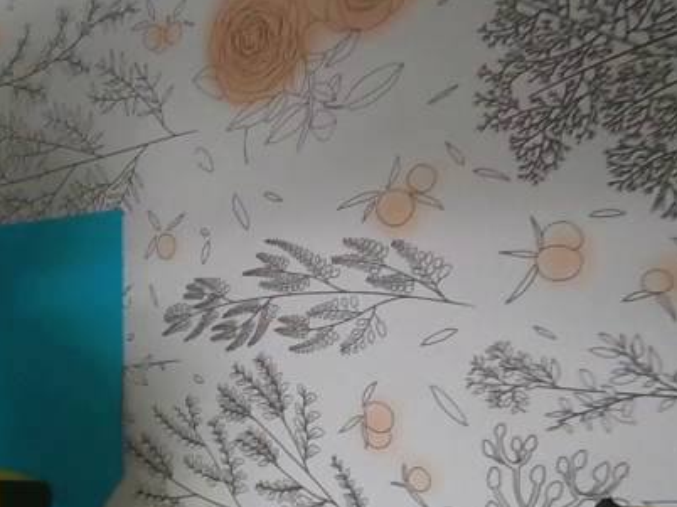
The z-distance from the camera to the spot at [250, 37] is 22 cm.
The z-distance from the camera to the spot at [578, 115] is 17 cm.
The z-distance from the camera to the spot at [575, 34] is 17 cm.
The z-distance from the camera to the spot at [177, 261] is 23 cm.
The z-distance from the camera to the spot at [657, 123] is 16 cm.
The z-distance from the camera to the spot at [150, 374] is 23 cm.
